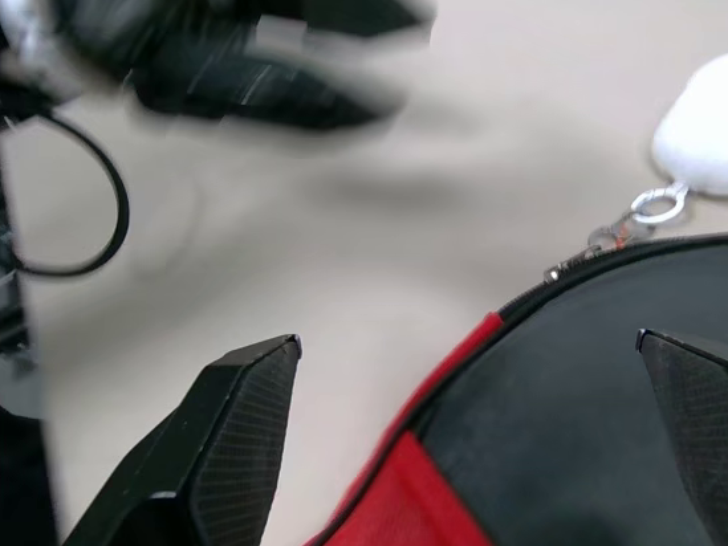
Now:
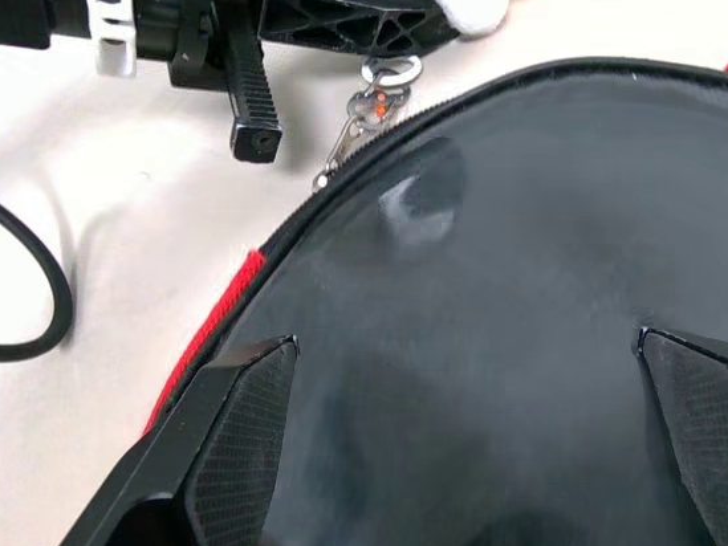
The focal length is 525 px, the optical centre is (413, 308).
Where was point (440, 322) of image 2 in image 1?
[603, 422]
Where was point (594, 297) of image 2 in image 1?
hidden
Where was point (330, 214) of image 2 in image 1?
[534, 319]
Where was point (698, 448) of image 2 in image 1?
on the gripper
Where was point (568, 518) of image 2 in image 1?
out of view
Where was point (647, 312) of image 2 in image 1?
out of view
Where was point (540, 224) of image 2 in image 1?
hidden
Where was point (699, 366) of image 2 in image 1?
on the gripper
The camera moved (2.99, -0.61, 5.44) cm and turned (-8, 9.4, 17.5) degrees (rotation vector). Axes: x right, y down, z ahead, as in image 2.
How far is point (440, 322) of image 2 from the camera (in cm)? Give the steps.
In image 1: (603, 422)
Lens distortion: small
With the camera's turn undone = (603, 422) rotated by (8, -9.4, -17.5) degrees = (522, 299)
Parallax in x = 522 - 440 = 82 px
Pixels from centre = 522 - 413 = 109 px
Depth = (focal length · move right - pixels from centre · move ahead) / parallax = (525 · 2.99 - 109 · 5.44) / 82 = (1569.75 - 592.96) / 82 = 976.79 / 82 = 11.9 cm
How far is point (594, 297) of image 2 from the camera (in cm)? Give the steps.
In image 1: hidden, so can't triangulate
Depth by eye ≈ 11.3 cm
